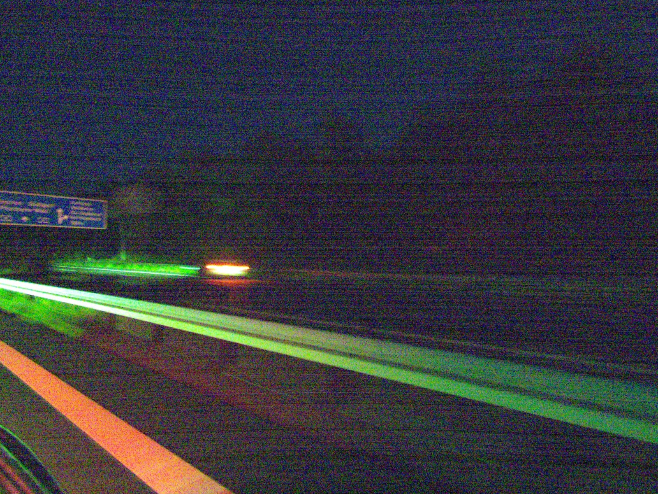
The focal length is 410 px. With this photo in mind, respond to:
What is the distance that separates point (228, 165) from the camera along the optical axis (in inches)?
1756

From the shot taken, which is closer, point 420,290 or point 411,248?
point 420,290

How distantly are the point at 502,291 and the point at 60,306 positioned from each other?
19002mm

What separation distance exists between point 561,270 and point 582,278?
1.41m

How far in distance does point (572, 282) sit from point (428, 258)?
11033mm

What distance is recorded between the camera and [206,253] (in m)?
50.5

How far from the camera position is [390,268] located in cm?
3061

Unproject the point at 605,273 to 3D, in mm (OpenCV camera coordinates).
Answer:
(14710, 1386, 21336)

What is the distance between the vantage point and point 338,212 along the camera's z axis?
3471cm

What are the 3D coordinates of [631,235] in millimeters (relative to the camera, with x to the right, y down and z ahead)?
(15861, -592, 20915)

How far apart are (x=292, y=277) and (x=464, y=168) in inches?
583

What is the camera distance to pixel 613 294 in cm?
1778

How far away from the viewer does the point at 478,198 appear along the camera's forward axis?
26.4m

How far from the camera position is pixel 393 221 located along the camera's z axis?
3136 centimetres

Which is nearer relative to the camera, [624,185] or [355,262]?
[624,185]

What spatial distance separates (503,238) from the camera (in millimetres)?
25562

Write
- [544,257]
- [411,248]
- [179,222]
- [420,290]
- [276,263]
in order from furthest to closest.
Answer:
[179,222]
[276,263]
[411,248]
[544,257]
[420,290]

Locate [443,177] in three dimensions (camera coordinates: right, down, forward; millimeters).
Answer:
(7712, -4554, 27304)

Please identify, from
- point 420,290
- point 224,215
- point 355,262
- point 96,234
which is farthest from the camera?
point 96,234

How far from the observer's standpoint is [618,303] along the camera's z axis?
14.9 metres

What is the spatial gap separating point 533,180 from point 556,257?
15.1 ft

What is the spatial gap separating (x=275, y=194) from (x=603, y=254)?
96.8 feet

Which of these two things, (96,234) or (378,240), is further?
(96,234)
